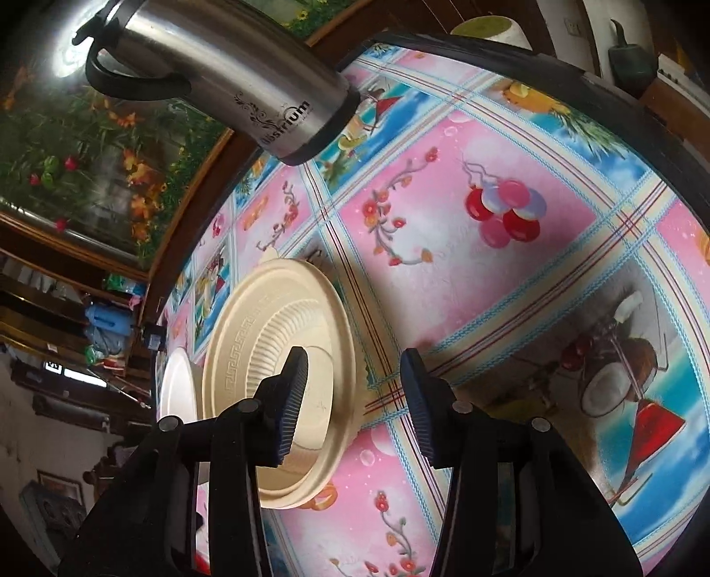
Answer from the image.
Give me the range from the camera to the steel thermos jug @ (231,76). Give it in centimeters. Tell me briefly.
Somewhere near 16.8 cm.
Along the viewing direction, how far away is the white bowls @ (178,386)? Give it in centimeters. Tell me briefly.
Depth: 24.7 cm.
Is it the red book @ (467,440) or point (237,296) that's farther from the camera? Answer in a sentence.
This photo doesn't show any red book.
